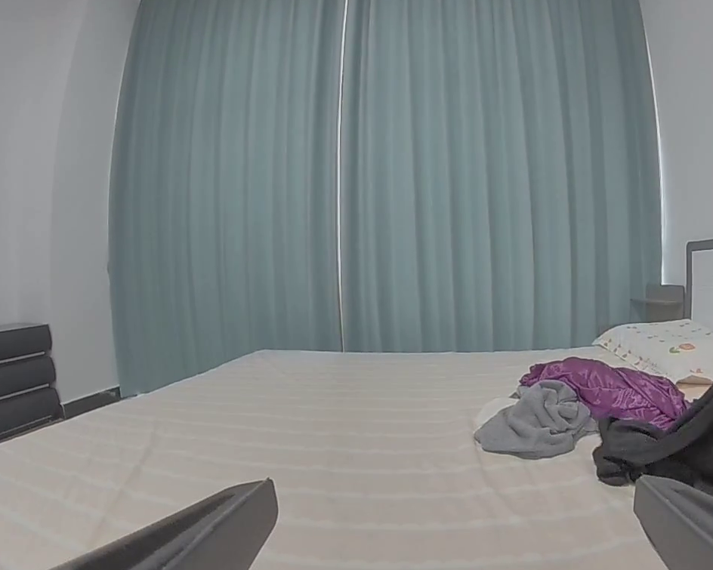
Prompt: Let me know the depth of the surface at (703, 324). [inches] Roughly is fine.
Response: Maybe 46 inches.

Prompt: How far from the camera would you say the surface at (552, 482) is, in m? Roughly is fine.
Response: Maybe 0.51 metres.

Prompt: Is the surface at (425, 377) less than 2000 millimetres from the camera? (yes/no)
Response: yes

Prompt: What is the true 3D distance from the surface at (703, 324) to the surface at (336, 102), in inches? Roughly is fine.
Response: approx 82 inches

